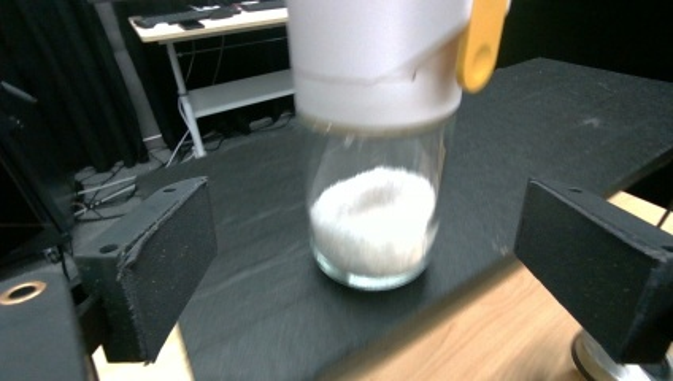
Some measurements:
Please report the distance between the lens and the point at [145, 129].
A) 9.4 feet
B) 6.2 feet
B
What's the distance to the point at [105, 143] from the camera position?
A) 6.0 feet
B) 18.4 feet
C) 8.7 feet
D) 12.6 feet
A
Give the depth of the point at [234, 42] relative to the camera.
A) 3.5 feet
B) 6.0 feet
B
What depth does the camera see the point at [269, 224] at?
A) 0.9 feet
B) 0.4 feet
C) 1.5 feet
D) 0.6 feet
A
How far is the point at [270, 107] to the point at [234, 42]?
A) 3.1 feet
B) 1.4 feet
B
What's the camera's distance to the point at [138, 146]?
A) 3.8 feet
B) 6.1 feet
B
